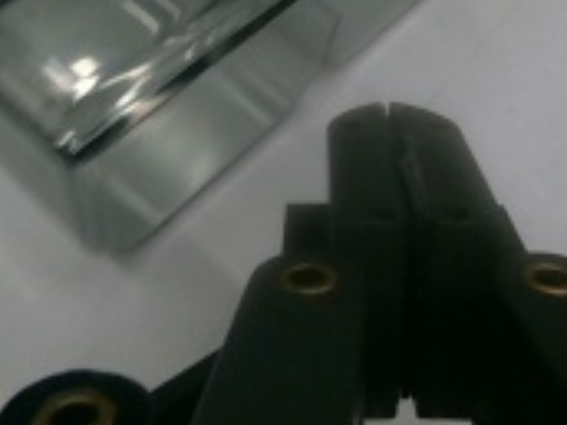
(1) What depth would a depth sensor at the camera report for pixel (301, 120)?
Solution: 15.2 cm
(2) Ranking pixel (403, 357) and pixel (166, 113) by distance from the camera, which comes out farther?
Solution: Pixel (166, 113)
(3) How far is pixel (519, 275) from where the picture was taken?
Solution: 7.1 cm
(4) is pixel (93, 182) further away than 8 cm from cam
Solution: Yes
